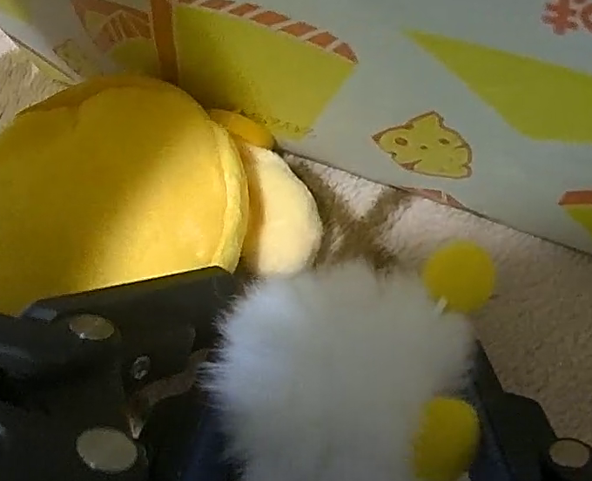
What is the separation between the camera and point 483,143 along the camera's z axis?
104 millimetres

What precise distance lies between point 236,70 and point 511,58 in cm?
6.9

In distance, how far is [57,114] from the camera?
14.1 cm

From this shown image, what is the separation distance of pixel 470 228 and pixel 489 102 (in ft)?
0.178

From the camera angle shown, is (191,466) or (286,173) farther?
(286,173)

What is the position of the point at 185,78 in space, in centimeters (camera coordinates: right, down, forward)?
(-3.1, -4.4, 14.2)

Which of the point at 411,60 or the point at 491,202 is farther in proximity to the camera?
the point at 491,202

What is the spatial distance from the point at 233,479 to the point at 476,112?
8.0 cm

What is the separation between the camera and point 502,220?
0.133 m

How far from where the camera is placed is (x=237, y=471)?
85 mm

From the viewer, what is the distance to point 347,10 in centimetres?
8.5

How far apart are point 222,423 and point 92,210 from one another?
0.062 metres

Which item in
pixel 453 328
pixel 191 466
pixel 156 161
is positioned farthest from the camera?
pixel 156 161

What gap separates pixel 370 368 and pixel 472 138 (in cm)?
5.2

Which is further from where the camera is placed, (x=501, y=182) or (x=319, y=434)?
(x=501, y=182)

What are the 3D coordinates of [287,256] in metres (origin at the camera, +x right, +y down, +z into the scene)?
(-0.002, 0.004, 0.134)

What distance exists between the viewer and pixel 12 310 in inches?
4.63

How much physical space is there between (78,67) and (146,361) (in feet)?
0.425

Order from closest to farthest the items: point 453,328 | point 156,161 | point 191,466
point 191,466, point 453,328, point 156,161

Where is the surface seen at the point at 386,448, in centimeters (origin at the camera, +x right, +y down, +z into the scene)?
(1.4, 3.3, 8.0)

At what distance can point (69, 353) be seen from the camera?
71 millimetres

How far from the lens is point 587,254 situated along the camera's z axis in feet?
0.414

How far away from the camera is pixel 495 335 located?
126mm
